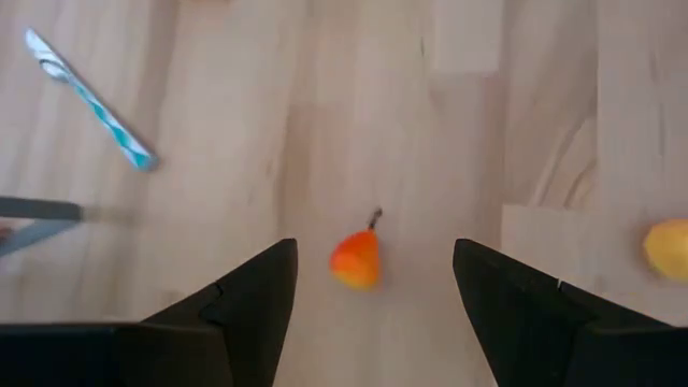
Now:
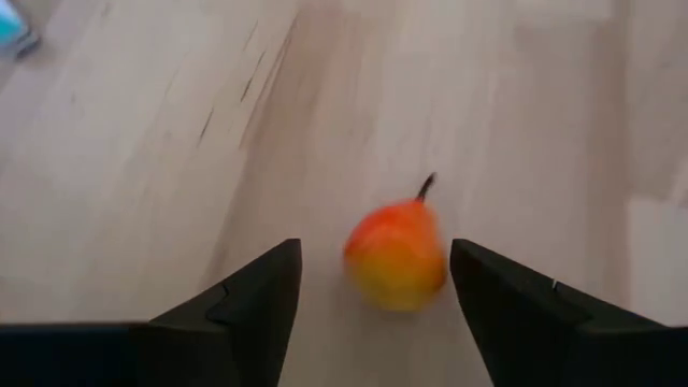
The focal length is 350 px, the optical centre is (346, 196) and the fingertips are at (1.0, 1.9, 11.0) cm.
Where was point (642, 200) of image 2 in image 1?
[511, 206]
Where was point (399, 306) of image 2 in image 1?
[360, 291]
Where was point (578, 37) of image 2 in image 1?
[474, 88]
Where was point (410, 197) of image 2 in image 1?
[365, 228]
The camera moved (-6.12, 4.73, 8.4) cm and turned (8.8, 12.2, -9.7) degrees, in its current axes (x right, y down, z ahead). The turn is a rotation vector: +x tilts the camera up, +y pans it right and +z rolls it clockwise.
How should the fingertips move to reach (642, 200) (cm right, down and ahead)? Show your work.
Same point in image 1: (511, 206)
Lens distortion: small
Without the rotation = (511, 206) rotated by (-8.8, -12.2, 9.7) degrees = (422, 278)
Shift in x = 422 - 642 = -220 px
Pixels from centre = 422 - 346 = 76 px
Depth = (focal length · move right - pixels from centre · move ahead) / shift = (350 · (-6.12) - 76 · 8.4) / (-220) = (-2142 - 638.4) / (-220) = -2780.4 / (-220) = 12.6 cm
Right of the camera ≈ 10.8 cm
Down from the camera ≈ 0.1 cm
Offset = (right, down, depth) - fingertips = (10.8, 0.1, 12.6) - (1.0, 1.9, 11.0) = (9.8, -1.8, 1.6) cm
Would closing now pinch that exact spot? no
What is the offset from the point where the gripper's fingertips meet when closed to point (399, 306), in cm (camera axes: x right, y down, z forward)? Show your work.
Same point in image 1: (360, 291)
Lens distortion: small
Without the rotation = (360, 291) rotated by (-8.8, -12.2, 9.7) degrees = (261, 349)
Shift in x = 261 - 399 = -138 px
Pixels from centre = 261 - 346 = -85 px
Depth = (focal length · move right - pixels from centre · move ahead) / shift = (350 · (-6.12) - (-85) · 8.4) / (-138) = (-2142 - (-714)) / (-138) = -1428 / (-138) = 10.3 cm
Right of the camera = (x - centre x) · depth / focal length = (399 - 346) · 10.3 / 350 = 1.6 cm
Down from the camera = (y - centre y) · depth / focal length = (306 - 196) · 10.3 / 350 = 3.2 cm
Offset = (right, down, depth) - fingertips = (1.6, 3.2, 10.3) - (1.0, 1.9, 11.0) = (0.6, 1.3, -0.7) cm
Would closing now pinch that exact spot? maybe
